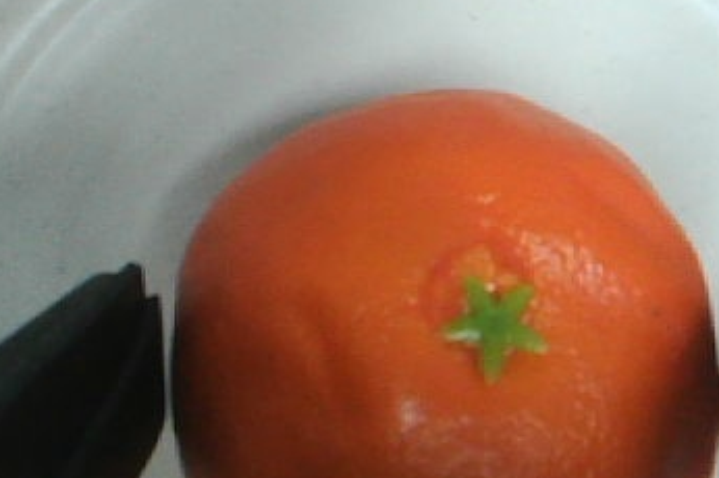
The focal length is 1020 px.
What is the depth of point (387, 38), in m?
0.170
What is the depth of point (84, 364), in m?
0.093
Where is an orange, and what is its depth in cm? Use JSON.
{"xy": [412, 476], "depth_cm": 10.2}
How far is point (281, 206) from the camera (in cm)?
11.7
